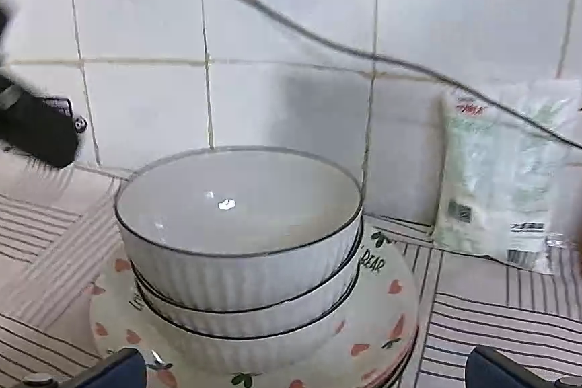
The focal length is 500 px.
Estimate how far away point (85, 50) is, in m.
0.437
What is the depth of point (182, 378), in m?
0.259
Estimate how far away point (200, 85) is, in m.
0.429
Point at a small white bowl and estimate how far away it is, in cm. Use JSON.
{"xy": [227, 226], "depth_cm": 26.4}
